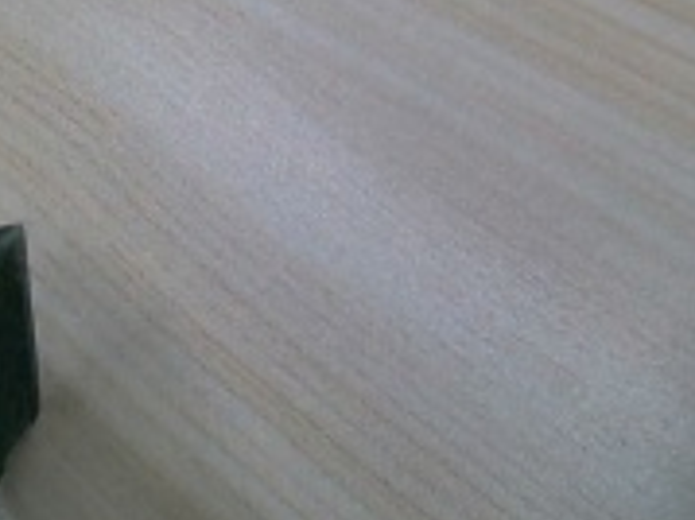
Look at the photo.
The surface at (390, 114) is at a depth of 0.115 metres.
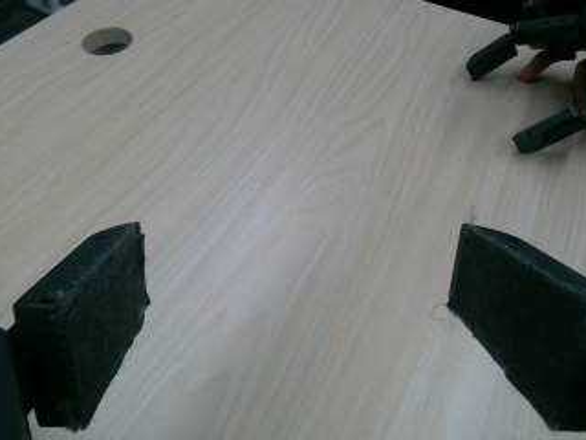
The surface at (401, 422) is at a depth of 0.213 metres.
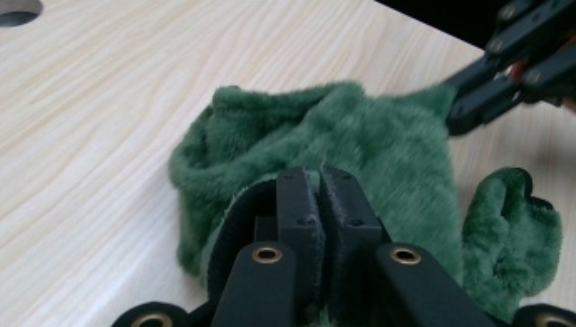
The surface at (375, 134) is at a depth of 0.162 metres.
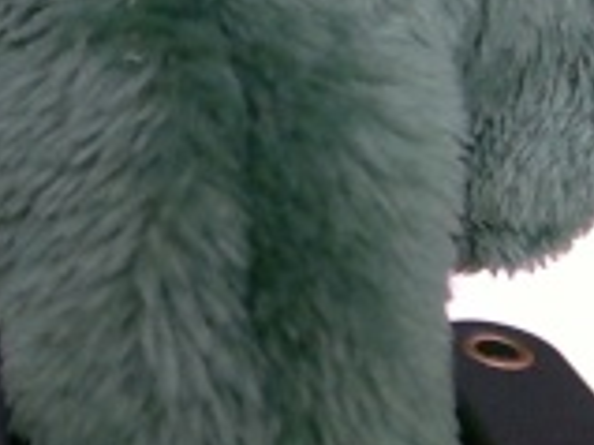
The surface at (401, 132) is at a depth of 0.066 metres.
